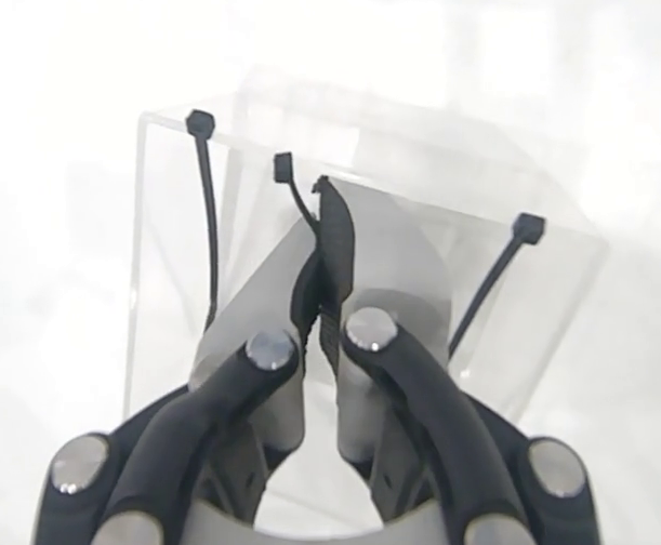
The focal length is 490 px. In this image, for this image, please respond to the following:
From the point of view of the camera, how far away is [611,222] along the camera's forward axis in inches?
4.61

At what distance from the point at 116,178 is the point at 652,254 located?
0.155m

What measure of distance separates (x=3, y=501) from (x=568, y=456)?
0.969ft

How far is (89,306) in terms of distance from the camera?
0.605ft

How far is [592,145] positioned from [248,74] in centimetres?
8.9

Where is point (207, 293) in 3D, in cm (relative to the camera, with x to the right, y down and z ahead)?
(-4.0, 0.6, 16.5)

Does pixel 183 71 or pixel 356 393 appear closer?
pixel 356 393

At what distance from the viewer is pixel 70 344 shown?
198 millimetres

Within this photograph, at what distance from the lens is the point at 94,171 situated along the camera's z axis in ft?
0.498

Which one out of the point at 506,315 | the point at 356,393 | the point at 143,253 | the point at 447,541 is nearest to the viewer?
the point at 447,541

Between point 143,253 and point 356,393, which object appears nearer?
point 356,393

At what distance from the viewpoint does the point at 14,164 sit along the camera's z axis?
159mm

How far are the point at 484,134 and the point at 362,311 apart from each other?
0.193 feet

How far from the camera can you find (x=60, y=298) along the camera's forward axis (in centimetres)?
18.7

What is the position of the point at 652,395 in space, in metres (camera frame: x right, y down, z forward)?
(0.094, 0.035, 0.139)

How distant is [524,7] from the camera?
3.83 inches

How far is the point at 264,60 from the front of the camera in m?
0.119

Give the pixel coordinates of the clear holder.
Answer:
(149, 239)
